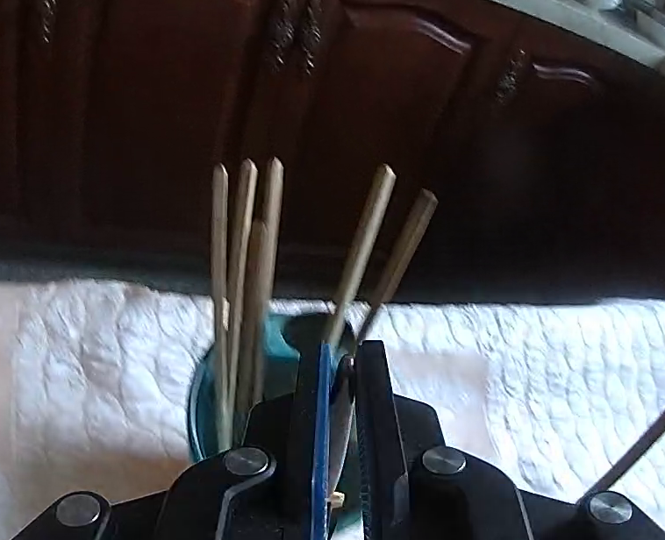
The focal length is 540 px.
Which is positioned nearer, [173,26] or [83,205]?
[173,26]

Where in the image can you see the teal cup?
(205, 411)

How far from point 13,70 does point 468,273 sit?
3.781 feet

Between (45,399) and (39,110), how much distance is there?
0.683 metres

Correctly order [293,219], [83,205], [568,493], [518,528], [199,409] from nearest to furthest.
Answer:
[518,528]
[199,409]
[568,493]
[83,205]
[293,219]

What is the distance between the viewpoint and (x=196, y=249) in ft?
3.728

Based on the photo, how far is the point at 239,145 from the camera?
3.212 ft

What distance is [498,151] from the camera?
111.9 cm

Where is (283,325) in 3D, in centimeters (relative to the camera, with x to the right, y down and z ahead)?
(-2.7, 3.1, 30.1)

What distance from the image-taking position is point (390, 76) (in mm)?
937

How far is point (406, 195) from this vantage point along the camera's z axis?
1147mm

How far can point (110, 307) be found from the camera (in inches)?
14.81

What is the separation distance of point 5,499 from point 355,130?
2.879ft

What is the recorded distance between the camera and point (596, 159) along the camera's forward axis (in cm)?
119.1

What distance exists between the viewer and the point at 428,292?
4.568ft

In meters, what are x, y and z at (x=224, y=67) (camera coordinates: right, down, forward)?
(-0.184, -0.339, 0.858)

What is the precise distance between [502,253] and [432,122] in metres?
0.486

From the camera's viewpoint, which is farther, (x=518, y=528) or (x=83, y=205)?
(x=83, y=205)
